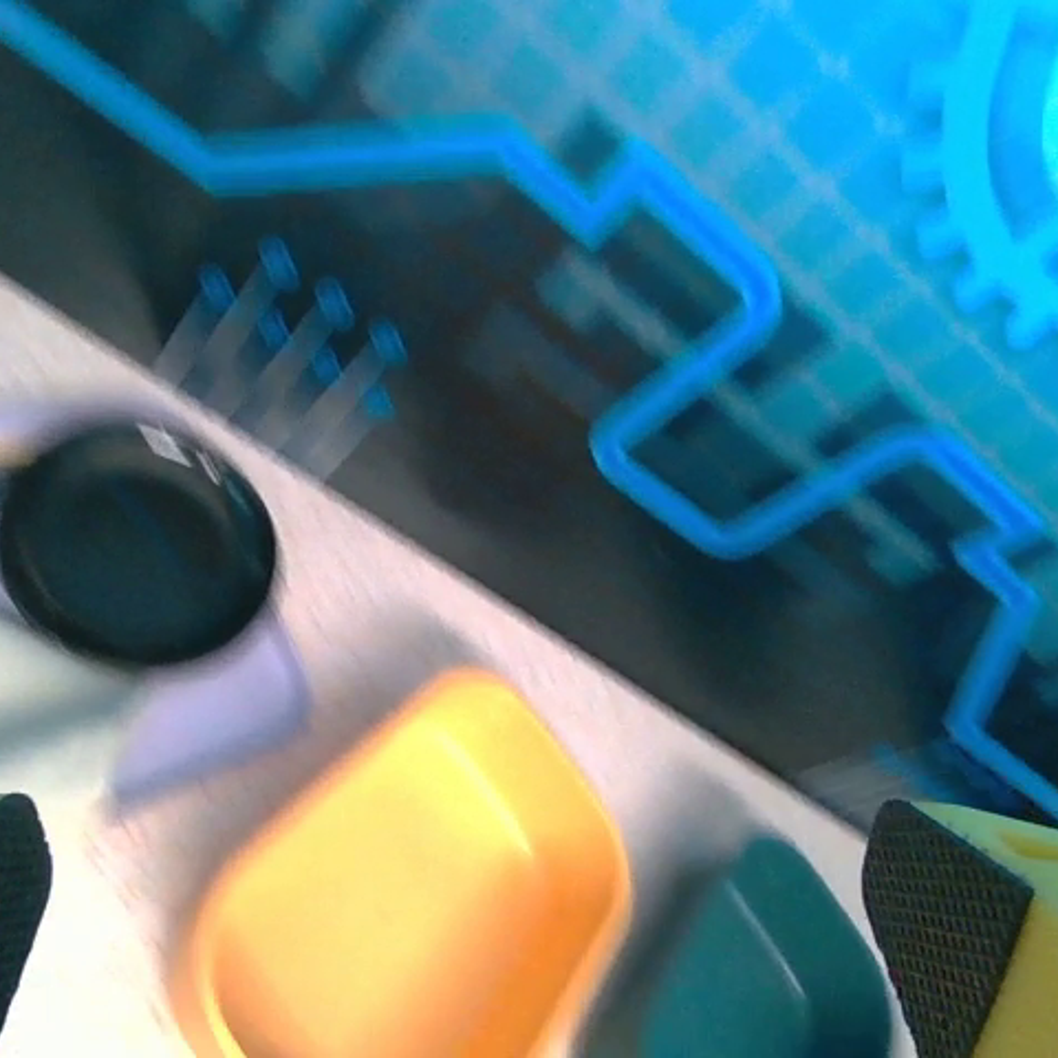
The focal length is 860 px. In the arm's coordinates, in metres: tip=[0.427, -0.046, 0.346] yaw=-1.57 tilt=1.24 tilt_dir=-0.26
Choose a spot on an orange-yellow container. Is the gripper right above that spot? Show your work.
Orange-yellow container: at (411, 882)
Going straight down, the gripper lands: left of the image
Offset right in the image: about 0.213 m
Offset up in the image: about 0.111 m
Image right, in the arm's axes = (cos(yaw), sin(yaw)) = (cos(-1.57), sin(-1.57)) = (0.001, -1.000)
Image up, in the arm's axes = (-sin(yaw), cos(yaw)) = (1.000, 0.001)
Move = offset right * image right + offset up * image up = 0.213 * (0.001, -1.000) + 0.111 * (1.000, 0.001) = (0.111, -0.213) m
Target = tip + move = (0.427, -0.046) + (0.111, -0.213) = (0.538, -0.259) m
Distance to move = sqrt(0.111^2 + (-0.213)^2) = 0.240 m
Lined up (within 0.02 m)? 0.240 >= 0.02, so no
